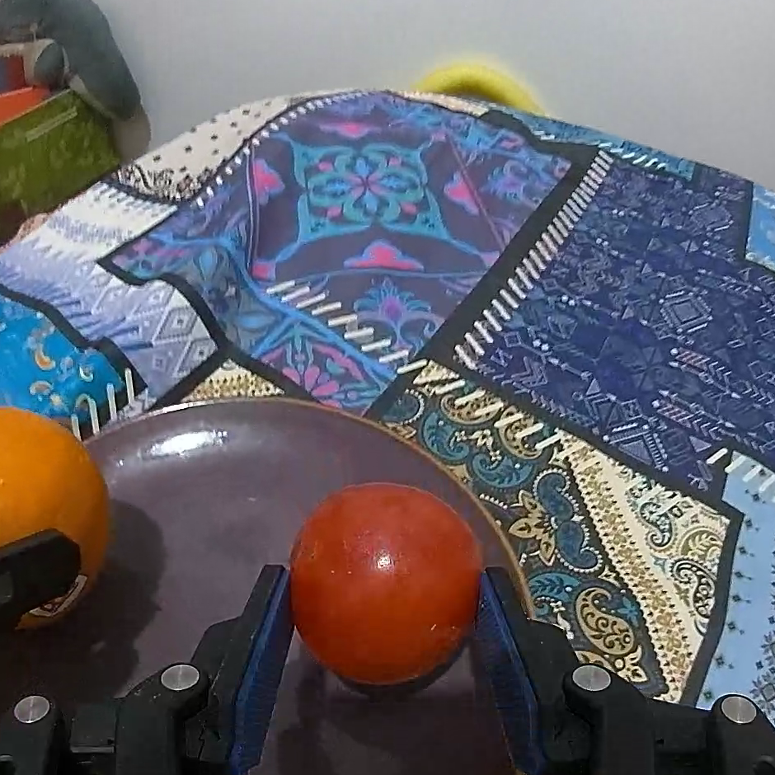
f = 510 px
Camera distance of the green bag? Measure in millimetres. No need to be exact. Tell me briefly. Answer: The green bag appears at a camera distance of 915 mm.
How far does the patchwork cloth lie from the point of view of this shot? Measure in millimetres. No need to be exact. Tell me briefly. Answer: The patchwork cloth lies at roughly 221 mm from the camera.
check: width of the red tomato < 20 mm? True or false? Answer: false
Give me the range from the camera to the red tomato. Measure in millimetres. No need to be exact. Tell me briefly. Answer: Seen from the camera, the red tomato lies at a depth of 105 mm.
